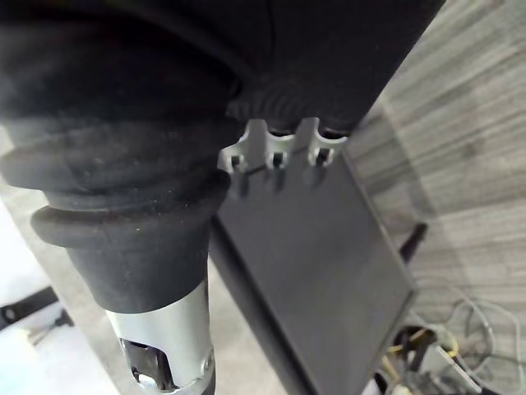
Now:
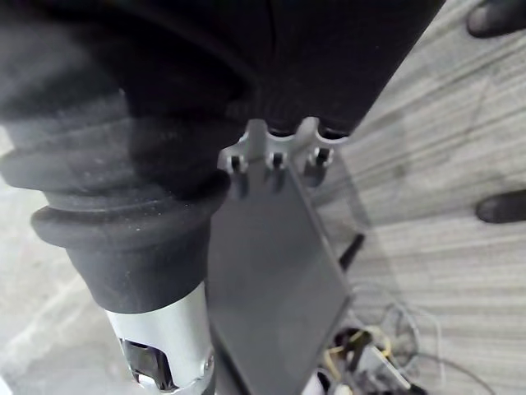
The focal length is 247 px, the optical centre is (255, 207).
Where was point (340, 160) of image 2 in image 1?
[397, 142]
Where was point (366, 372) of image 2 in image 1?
[429, 373]
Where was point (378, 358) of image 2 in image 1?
[443, 359]
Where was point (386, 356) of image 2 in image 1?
[453, 357]
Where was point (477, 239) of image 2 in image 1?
out of view
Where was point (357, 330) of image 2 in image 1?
[419, 328]
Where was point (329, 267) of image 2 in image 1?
[390, 258]
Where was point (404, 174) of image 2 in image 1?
[475, 153]
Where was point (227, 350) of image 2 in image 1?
[289, 336]
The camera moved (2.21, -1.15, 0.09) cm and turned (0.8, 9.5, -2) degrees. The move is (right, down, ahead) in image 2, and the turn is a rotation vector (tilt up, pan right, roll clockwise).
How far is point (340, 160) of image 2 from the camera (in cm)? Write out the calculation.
Same point in image 1: (397, 142)
Lens distortion: small
With the camera's turn undone = (397, 142) rotated by (-0.8, -9.5, 2) degrees = (348, 154)
Disparity in x = 348 − 340 = 8 px, too small to triangulate
Estimated depth ≈ 68.1 cm
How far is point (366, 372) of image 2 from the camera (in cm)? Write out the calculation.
Same point in image 1: (429, 373)
Lens distortion: small
With the camera's turn undone = (429, 373) rotated by (-0.8, -9.5, 2) degrees = (370, 367)
Disparity in y = 367 − 372 = -5 px, too small to triangulate
Estimated depth ≈ 89.7 cm
